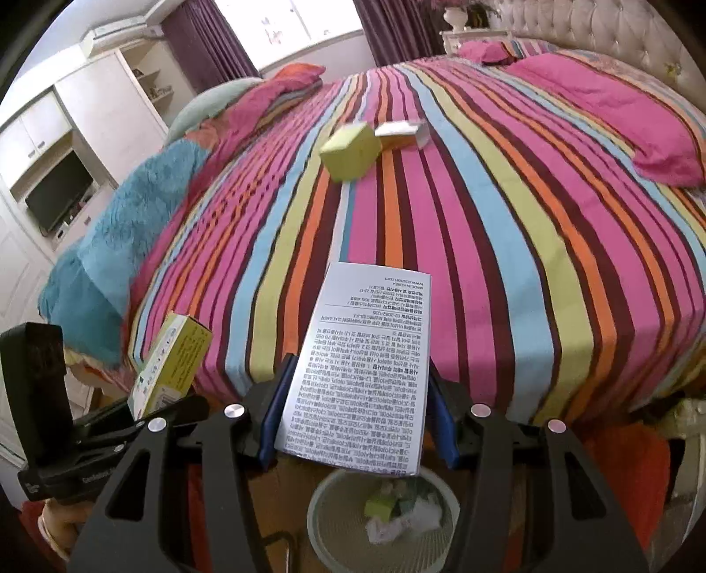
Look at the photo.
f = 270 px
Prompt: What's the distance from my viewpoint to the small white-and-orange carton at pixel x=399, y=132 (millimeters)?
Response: about 338 millimetres

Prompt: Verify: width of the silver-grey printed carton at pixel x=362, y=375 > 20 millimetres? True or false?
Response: true

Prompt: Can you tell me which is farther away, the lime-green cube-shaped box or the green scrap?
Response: the green scrap

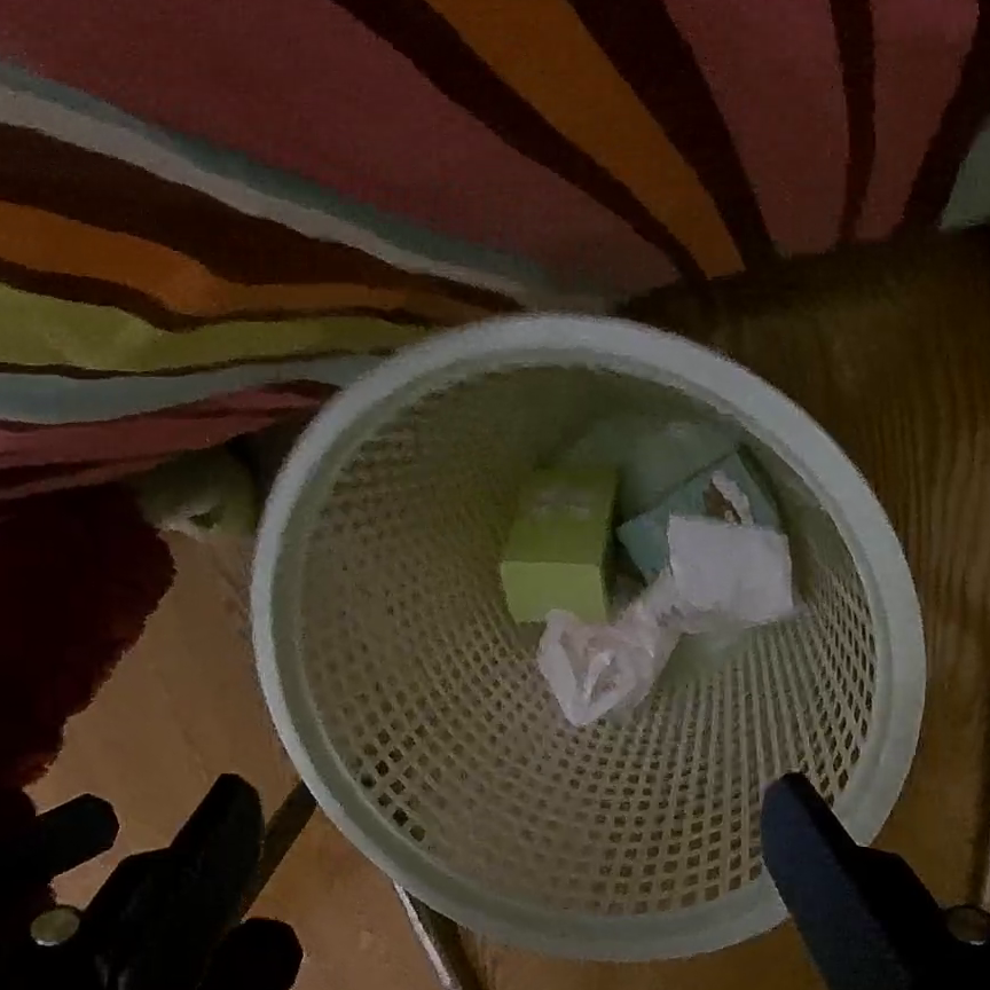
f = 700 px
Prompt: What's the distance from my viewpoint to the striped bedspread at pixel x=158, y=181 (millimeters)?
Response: about 94 millimetres

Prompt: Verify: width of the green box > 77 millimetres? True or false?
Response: false

